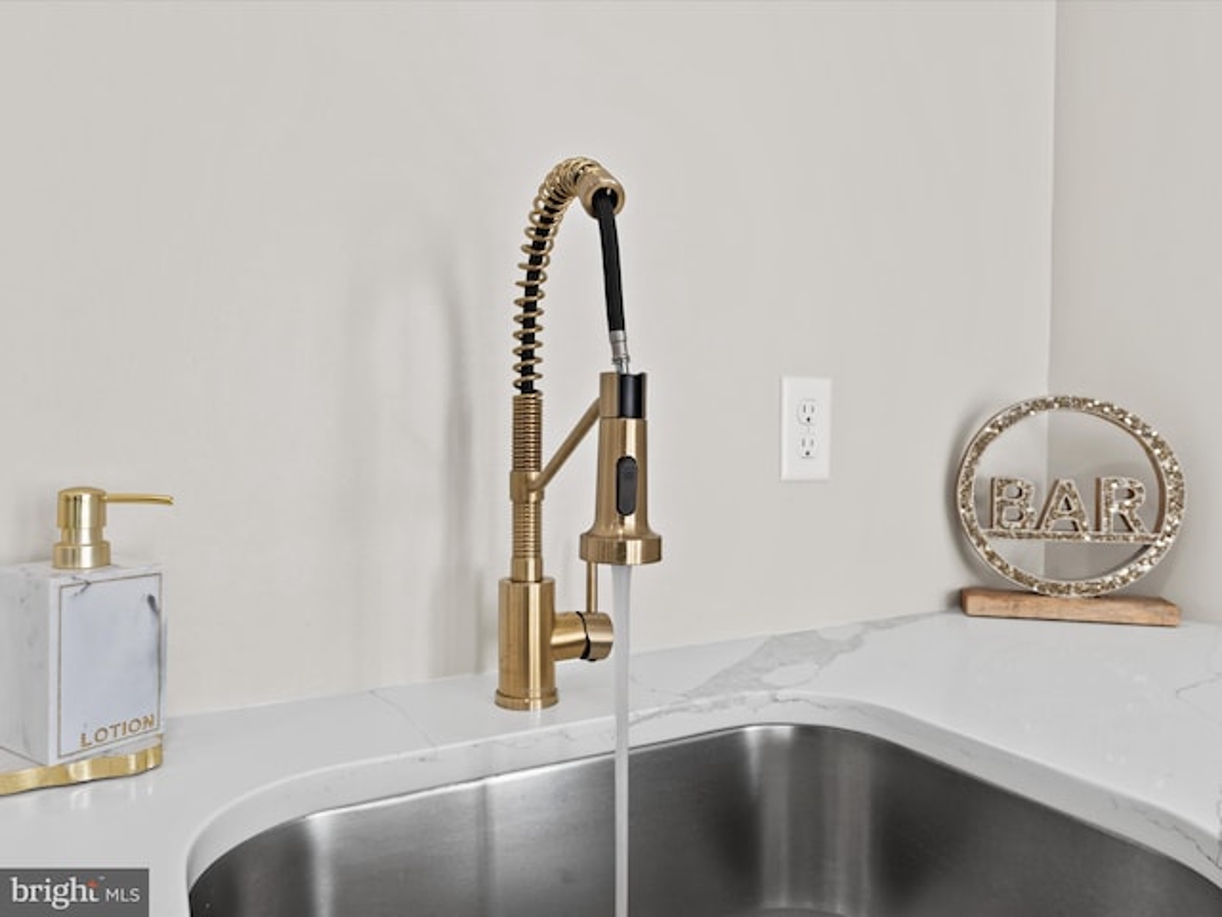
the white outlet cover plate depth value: 4.4ft
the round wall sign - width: 0.8ft
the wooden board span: 0.8ft
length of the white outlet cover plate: 0.4ft
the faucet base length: 0.4ft
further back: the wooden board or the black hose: The wooden board
